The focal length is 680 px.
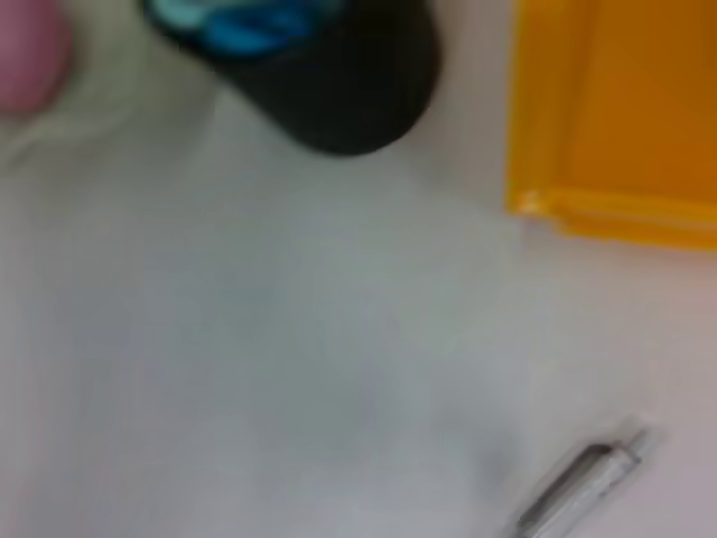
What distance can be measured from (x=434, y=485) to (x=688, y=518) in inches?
3.54

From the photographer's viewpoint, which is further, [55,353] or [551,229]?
[55,353]

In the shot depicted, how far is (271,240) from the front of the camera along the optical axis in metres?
0.29

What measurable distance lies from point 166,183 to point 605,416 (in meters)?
0.21

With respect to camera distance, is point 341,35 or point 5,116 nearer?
point 341,35

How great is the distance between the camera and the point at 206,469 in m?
0.29

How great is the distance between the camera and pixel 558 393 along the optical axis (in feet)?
0.84

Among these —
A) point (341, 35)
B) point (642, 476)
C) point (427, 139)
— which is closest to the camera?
point (341, 35)

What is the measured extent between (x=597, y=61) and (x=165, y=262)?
200 millimetres

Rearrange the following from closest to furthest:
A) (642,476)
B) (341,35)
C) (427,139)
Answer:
(341,35)
(642,476)
(427,139)

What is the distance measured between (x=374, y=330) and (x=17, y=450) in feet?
0.59

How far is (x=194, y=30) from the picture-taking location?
0.19 meters

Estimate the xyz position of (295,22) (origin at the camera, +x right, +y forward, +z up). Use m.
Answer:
(-0.020, 0.192, 0.070)

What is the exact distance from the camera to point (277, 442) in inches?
11.16

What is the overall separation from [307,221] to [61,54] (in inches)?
5.12

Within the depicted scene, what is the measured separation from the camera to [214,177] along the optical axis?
11.97 inches

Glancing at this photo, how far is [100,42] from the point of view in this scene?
0.33m

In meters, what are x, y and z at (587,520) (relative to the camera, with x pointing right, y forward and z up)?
(0.079, 0.245, -0.089)

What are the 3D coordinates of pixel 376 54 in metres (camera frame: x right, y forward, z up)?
(0.004, 0.217, 0.069)

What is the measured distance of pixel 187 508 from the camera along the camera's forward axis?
0.955ft

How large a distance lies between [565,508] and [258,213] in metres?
0.17

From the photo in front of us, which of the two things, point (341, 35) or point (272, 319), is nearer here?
point (341, 35)

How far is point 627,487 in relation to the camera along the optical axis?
0.802ft
